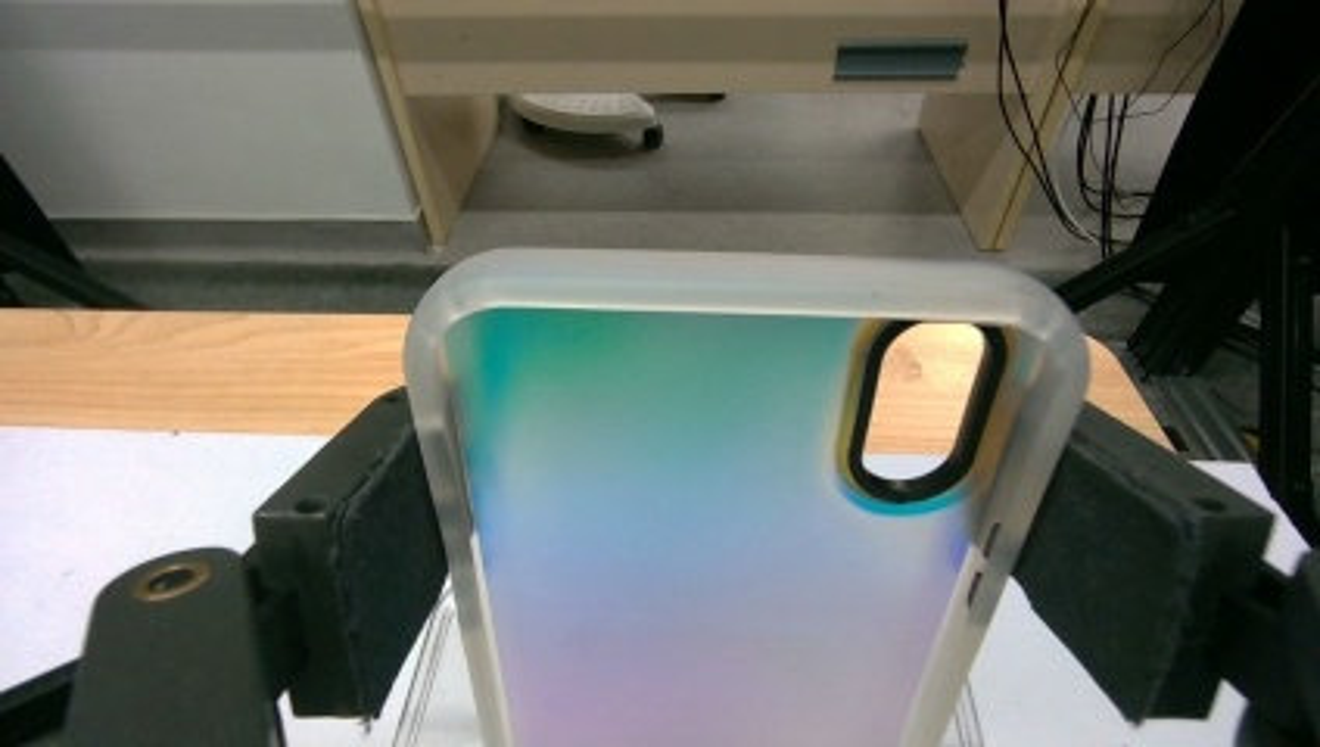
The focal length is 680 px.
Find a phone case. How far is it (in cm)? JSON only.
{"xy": [720, 592], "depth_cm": 8.5}
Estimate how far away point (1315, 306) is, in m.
0.887
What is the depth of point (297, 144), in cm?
129.0
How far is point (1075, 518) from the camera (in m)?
0.072
